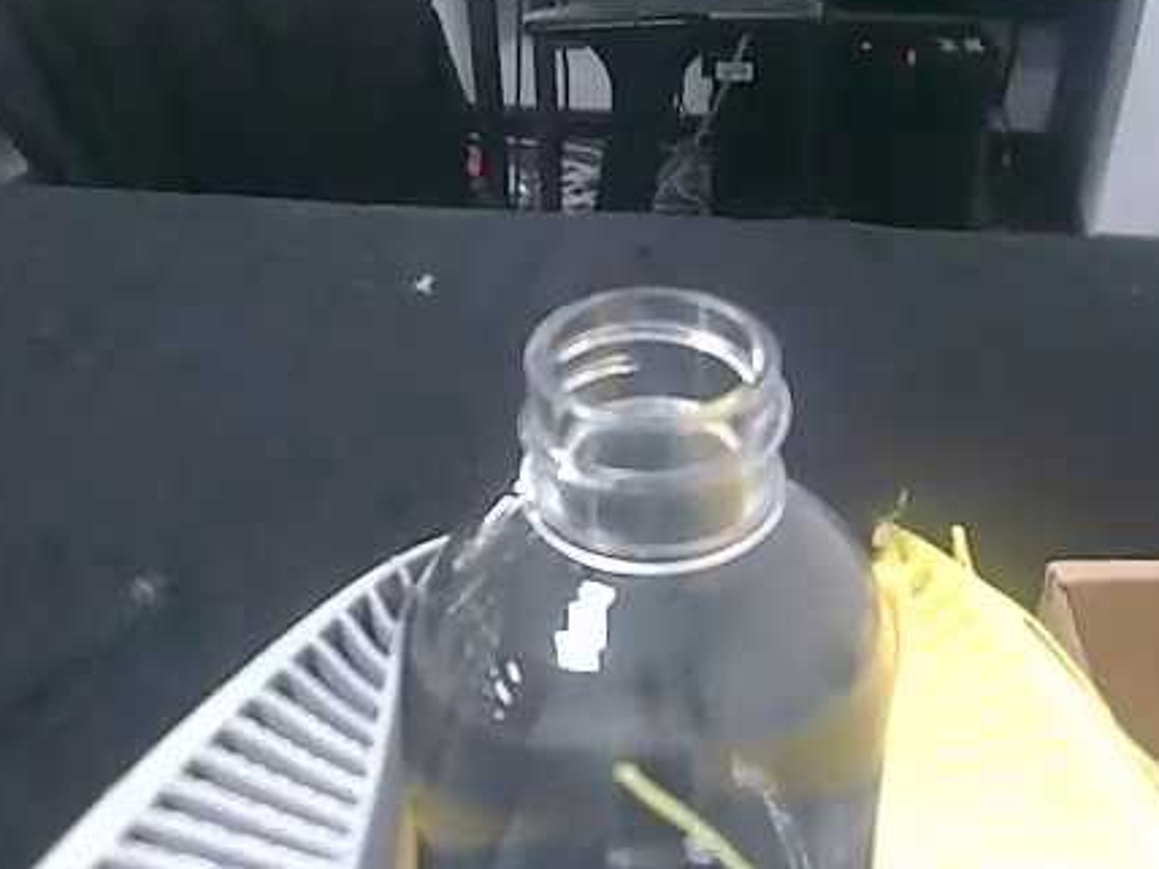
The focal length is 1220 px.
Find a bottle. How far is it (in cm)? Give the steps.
Position in the image: (651, 648)
Edge pixels: (410, 644), (889, 644)
Apparent span = 889 - 410 = 479 px
Real span ≈ 4.1 cm
Depth = focal length × real span / apparent span = 1220 × 4.1 / 479 = 10.4 cm
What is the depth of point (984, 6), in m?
1.587
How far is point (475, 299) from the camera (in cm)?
41.8
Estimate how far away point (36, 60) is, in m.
0.674
